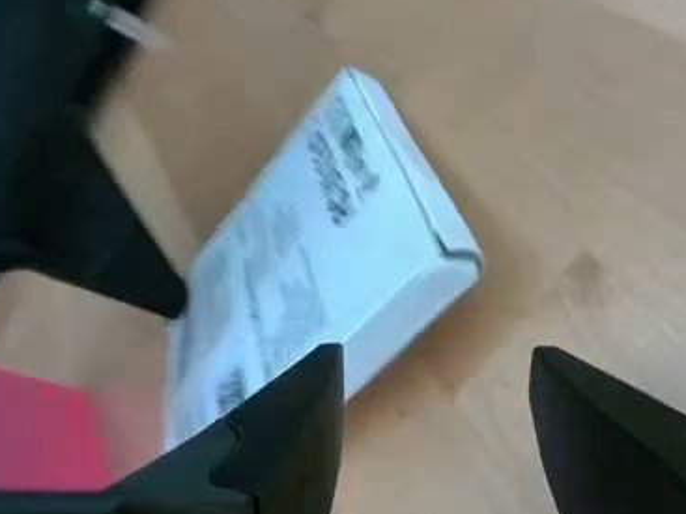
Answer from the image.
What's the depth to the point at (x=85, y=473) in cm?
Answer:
24.2
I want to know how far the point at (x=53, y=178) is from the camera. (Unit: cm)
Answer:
18.2
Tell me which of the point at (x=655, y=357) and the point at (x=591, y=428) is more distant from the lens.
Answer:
point at (x=655, y=357)
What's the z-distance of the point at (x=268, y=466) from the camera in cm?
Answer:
6.4
